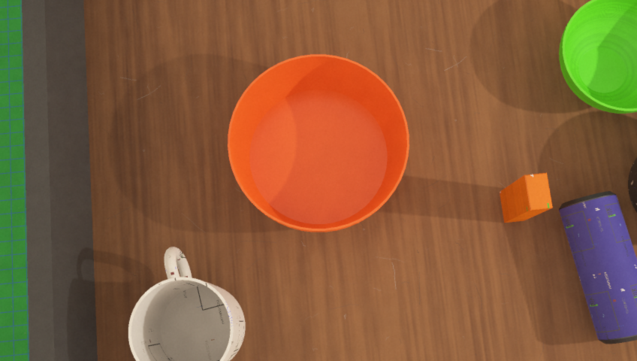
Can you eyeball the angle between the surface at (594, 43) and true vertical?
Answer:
Approx. 52°
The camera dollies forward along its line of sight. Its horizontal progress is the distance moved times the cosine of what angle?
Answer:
Approx. 79°
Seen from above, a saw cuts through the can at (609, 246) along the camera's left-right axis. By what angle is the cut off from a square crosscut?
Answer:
Approx. 14°
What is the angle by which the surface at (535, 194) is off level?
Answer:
Approx. 0°
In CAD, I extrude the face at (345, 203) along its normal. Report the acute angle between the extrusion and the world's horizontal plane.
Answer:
Approx. 90°
